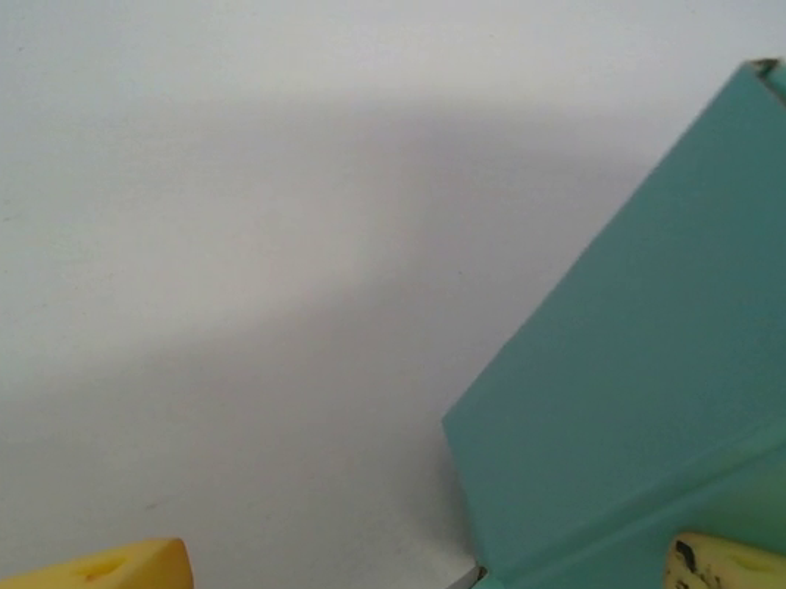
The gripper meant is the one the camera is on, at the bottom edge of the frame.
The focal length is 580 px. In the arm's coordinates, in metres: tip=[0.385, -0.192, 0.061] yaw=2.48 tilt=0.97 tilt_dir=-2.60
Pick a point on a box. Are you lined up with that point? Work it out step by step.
Box: pixel (660, 381)
Going straight down, the gripper lands at: (334, 578)
Gap right in the picture ~ 0.023 m
Gap up in the picture ~ 0.026 m
Picture right, in the arm's axes = (cos(yaw), sin(yaw)) = (cos(2.48), sin(2.48)) = (-0.789, 0.614)
Picture up, in the arm's axes = (-sin(yaw), cos(yaw)) = (-0.614, -0.789)
Move = gap right * picture right + gap up * picture up = 0.023 * (-0.789, 0.614) + 0.026 * (-0.614, -0.789) = (-0.034, -0.006) m
Target = tip + move = (0.385, -0.192) + (-0.034, -0.006) = (0.351, -0.198) m
Distance to move = sqrt((-0.034)**2 + (-0.006)**2) = 0.035 m
Lined up (within 0.02 m)? 0.035 >= 0.02, so no
